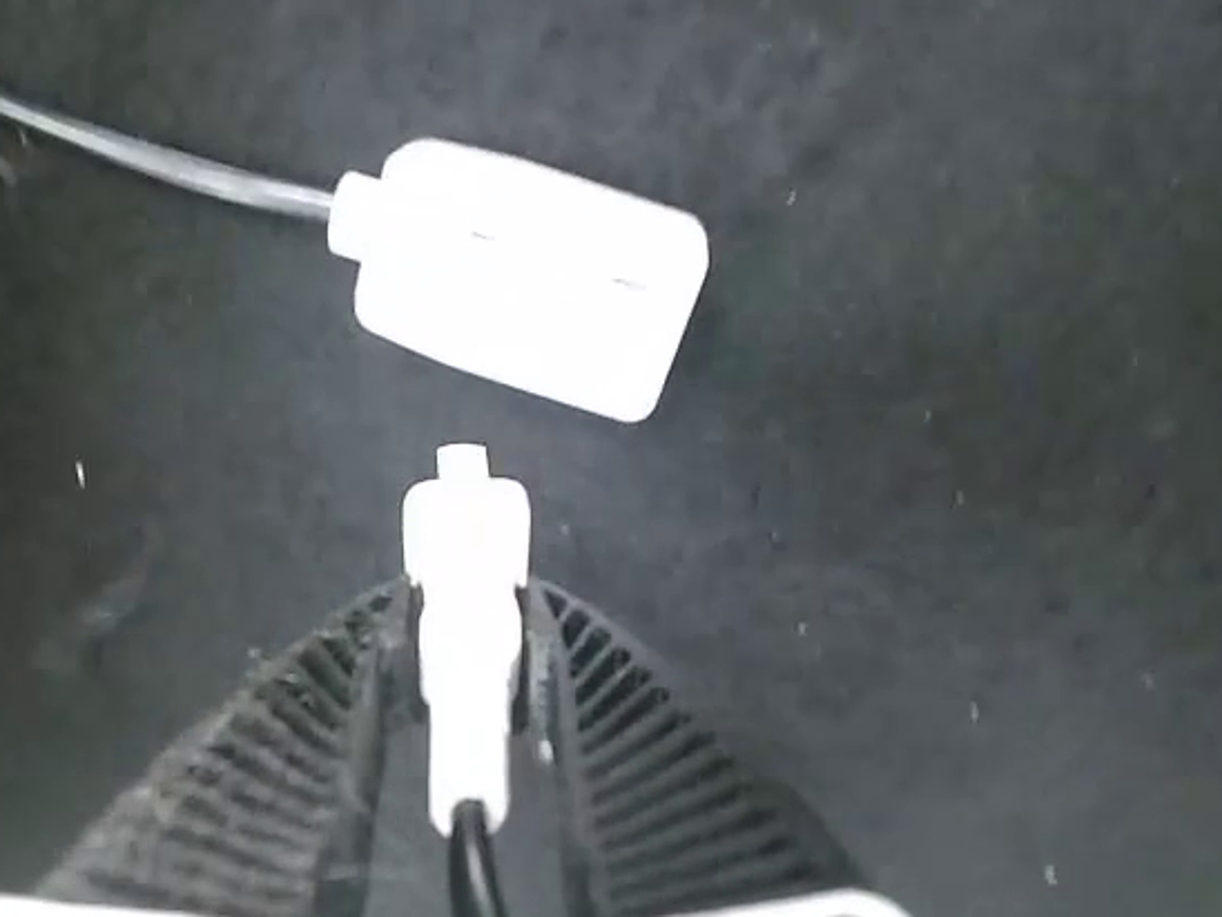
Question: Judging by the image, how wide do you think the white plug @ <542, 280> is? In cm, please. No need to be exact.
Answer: 3 centimetres

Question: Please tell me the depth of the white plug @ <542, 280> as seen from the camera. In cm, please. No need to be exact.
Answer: 15 centimetres

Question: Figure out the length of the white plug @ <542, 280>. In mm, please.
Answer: 57 millimetres

